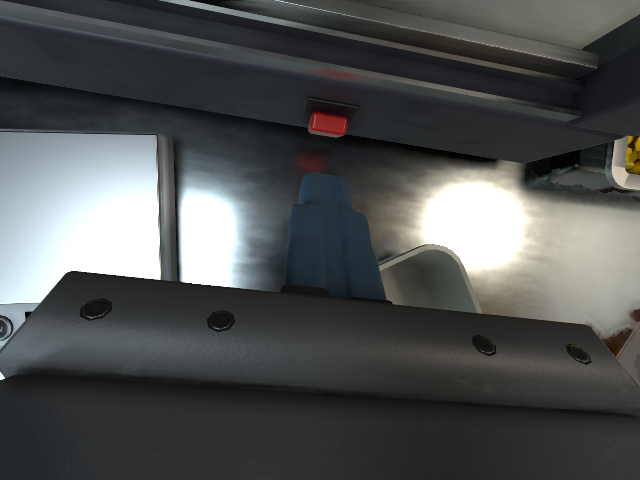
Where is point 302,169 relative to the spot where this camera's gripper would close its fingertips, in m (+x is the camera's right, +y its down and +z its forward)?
(-0.013, -0.026, 0.070)

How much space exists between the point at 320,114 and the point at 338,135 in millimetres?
14

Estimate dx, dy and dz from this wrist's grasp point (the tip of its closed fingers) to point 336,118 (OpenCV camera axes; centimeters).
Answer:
(0.7, -3.8, 1.1)

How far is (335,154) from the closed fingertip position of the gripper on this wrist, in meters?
0.081

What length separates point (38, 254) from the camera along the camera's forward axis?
0.613 feet

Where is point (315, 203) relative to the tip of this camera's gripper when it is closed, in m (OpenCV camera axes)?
(-0.003, 0.008, -0.029)

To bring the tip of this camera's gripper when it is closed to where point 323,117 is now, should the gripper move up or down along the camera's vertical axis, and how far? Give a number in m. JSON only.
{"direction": "up", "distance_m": 0.038}

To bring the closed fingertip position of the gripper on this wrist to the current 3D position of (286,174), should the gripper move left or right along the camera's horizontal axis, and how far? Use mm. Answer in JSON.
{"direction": "left", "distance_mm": 23}

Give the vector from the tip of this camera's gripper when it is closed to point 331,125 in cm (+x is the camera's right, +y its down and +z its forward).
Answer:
(0.4, -3.5, 1.2)

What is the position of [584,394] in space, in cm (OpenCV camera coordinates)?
(4.8, 2.8, 6.0)

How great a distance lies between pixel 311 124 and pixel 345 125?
0.66 inches

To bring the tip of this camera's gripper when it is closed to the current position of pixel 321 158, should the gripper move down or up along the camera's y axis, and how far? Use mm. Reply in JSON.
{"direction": "up", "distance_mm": 33}

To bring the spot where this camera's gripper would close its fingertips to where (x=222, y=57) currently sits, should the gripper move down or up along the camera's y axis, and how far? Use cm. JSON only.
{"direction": "up", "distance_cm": 5.2}

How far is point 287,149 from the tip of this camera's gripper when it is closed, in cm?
8.1

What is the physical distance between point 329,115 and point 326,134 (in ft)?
0.046

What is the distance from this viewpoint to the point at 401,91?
0.143 meters

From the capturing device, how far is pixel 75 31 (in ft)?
0.418

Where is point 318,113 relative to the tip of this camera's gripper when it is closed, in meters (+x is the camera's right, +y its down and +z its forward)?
(-0.002, -0.040, 0.010)

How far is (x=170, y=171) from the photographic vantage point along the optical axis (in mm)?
201

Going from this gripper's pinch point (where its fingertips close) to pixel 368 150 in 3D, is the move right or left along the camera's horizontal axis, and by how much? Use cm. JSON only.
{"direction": "right", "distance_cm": 3.2}
